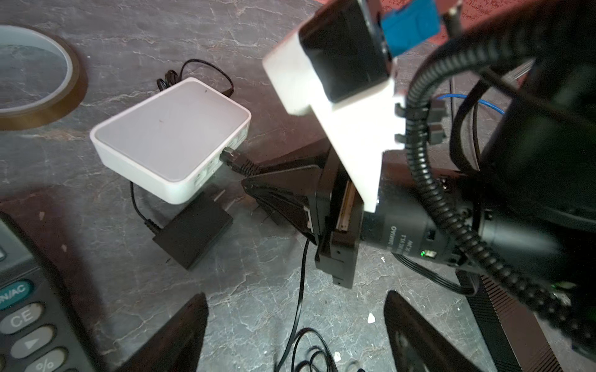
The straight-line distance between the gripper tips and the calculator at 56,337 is 147 mm.
